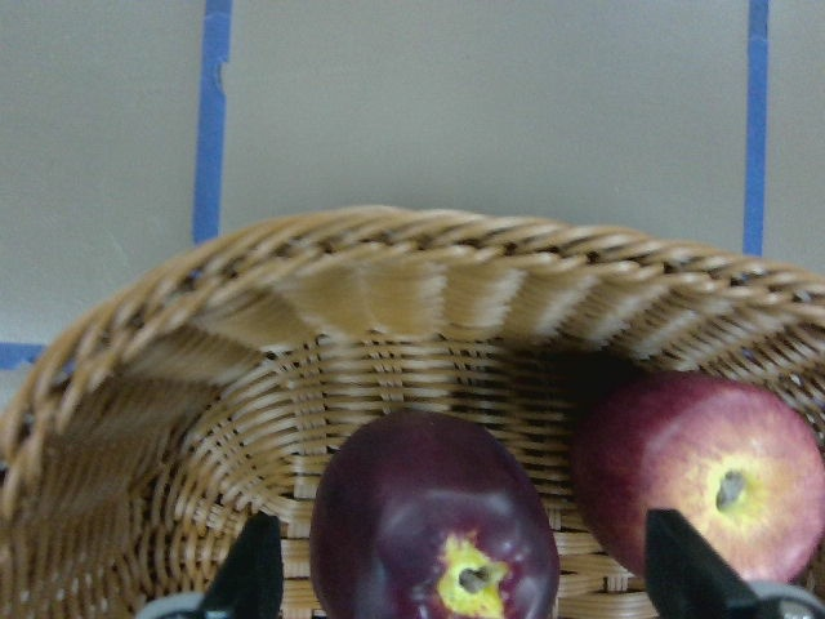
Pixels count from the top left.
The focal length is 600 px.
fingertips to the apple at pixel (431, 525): 0.01 m
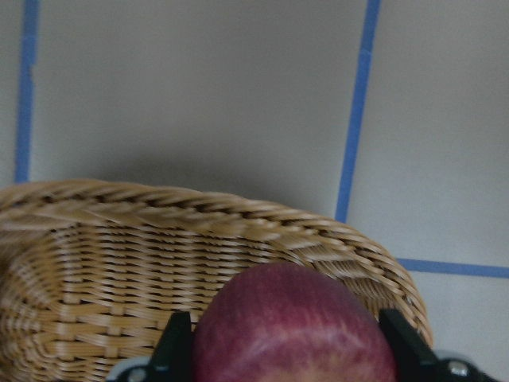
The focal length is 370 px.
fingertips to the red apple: 0.03 m
